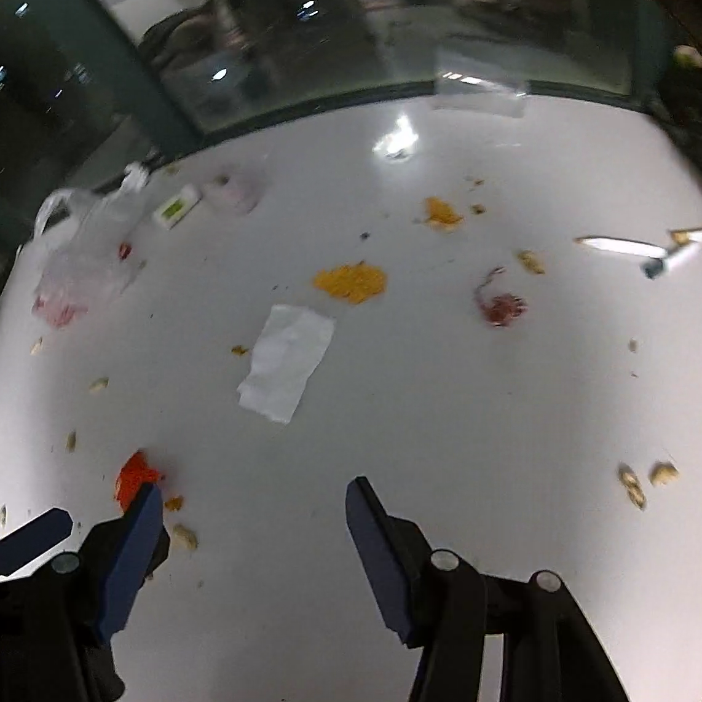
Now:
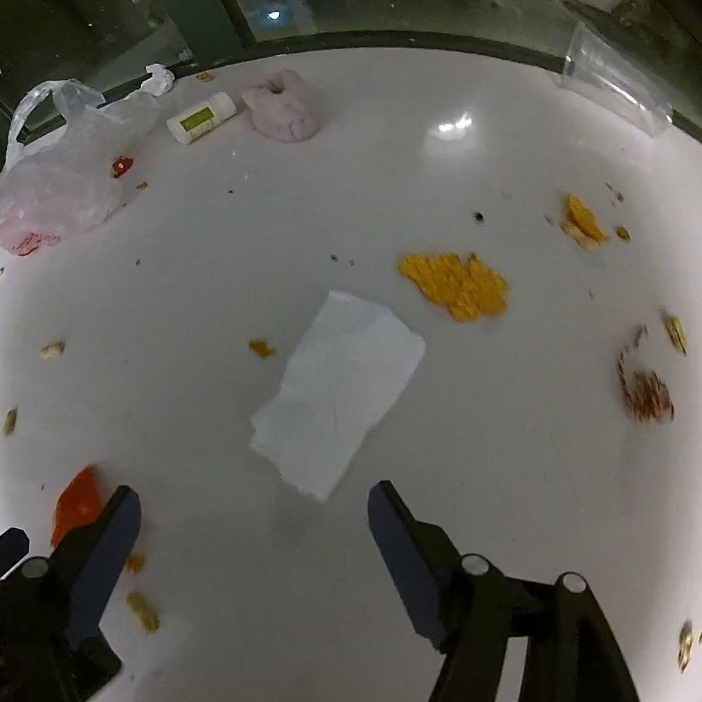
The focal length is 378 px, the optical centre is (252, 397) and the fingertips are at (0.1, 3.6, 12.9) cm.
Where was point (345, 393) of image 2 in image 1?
[289, 360]
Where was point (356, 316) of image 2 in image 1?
[291, 317]
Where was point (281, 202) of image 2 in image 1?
[238, 259]
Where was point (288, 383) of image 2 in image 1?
[256, 363]
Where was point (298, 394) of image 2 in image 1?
[263, 367]
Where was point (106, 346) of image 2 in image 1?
[138, 373]
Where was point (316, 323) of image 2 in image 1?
[266, 325]
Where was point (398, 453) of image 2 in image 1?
[328, 385]
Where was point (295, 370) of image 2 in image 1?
[259, 355]
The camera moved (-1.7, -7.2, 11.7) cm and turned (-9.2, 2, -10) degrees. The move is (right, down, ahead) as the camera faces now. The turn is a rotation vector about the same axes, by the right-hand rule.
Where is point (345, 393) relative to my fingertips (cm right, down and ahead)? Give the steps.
Same point in image 1: (289, 360)
Lens distortion: small
With the camera's turn undone = (289, 360) rotated by (9.2, -2, 10) degrees = (288, 304)
Shift in y = 304 - 393 = -89 px
Pixels from centre = 304 - 397 = -93 px
Depth = (focal length × move down - pixels from centre × move ahead) / shift = (378 × (-7.2) - (-93) × 11.7) / (-89) = (-2721.6 - (-1088.1)) / (-89) = -1633.5 / (-89) = 18.4 cm
Right of the camera = (x - centre x) × depth / focal length = (345 - 252) × 18.4 / 378 = 4.5 cm
Down from the camera = (y - centre y) × depth / focal length = (393 - 397) × 18.4 / 378 = -0.2 cm
From the fingertips = (right, down, depth) - fingertips = (4.5, -0.2, 18.4) - (0.1, 3.6, 12.9) = (4.4, -3.8, 5.5) cm
Between the fingers? no
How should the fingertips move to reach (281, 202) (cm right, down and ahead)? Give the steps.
Same point in image 1: (238, 259)
Lens distortion: too large to triangulate
Depth ≈ 24.0 cm
Right of the camera ≈ 2.1 cm
Down from the camera ≈ -13.8 cm
From the fingertips = (right, down, depth) - fingertips = (2.1, -13.8, 24.0) - (0.1, 3.6, 12.9) = (2.0, -17.4, 11.1) cm
Between the fingers? no
